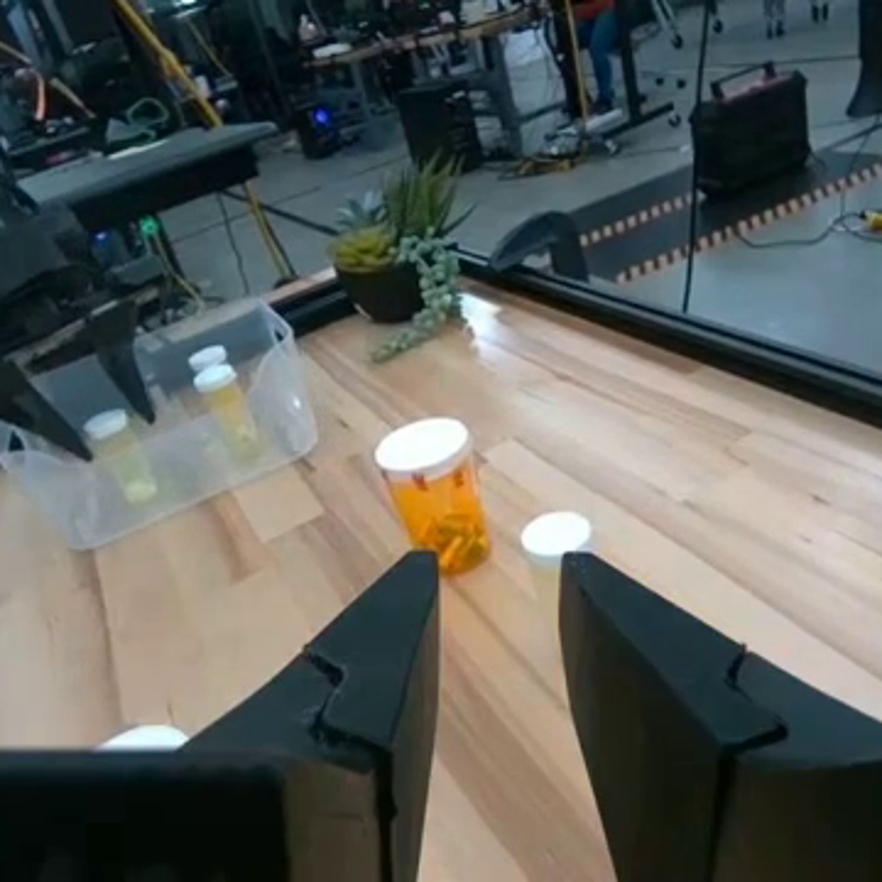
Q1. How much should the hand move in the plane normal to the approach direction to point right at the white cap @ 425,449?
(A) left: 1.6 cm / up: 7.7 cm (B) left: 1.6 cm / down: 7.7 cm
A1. (B)

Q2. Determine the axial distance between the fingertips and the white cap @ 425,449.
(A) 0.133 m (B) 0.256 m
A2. (B)

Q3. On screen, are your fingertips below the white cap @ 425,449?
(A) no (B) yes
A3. (B)

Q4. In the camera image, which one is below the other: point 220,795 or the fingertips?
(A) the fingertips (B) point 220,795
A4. (B)

